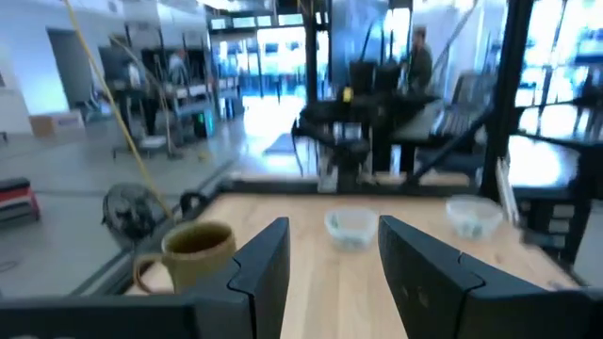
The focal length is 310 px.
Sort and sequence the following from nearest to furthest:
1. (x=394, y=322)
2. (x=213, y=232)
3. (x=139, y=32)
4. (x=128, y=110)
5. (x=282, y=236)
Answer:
(x=282, y=236) < (x=394, y=322) < (x=213, y=232) < (x=139, y=32) < (x=128, y=110)

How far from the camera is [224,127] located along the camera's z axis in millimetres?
5621

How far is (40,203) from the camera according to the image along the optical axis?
310.1 cm

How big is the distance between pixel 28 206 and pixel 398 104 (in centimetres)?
353.9

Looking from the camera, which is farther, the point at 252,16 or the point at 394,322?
the point at 252,16

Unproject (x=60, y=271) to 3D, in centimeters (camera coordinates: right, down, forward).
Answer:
(-162.0, 65.8, 200.9)

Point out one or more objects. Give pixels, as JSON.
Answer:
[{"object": "bowls", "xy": [350, 226]}]

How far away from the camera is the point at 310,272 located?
54.5 centimetres

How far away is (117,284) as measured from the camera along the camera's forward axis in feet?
1.65

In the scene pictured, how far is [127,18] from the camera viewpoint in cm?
449.0

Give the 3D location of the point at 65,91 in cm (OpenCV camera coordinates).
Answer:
(-419.9, -142.8, 531.2)

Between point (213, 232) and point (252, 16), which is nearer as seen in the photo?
point (213, 232)

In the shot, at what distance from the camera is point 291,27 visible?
485.6 cm

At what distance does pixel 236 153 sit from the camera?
4.62 metres

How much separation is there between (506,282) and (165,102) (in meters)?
5.32

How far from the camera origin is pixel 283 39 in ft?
16.15

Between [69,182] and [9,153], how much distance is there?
2244 mm

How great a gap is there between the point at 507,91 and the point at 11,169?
5718 mm
